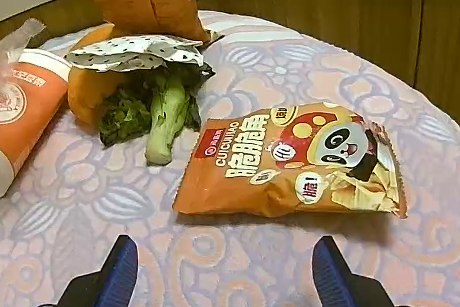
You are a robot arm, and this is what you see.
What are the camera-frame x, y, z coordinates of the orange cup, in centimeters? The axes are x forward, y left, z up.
[21.7, 14.4, 2.4]

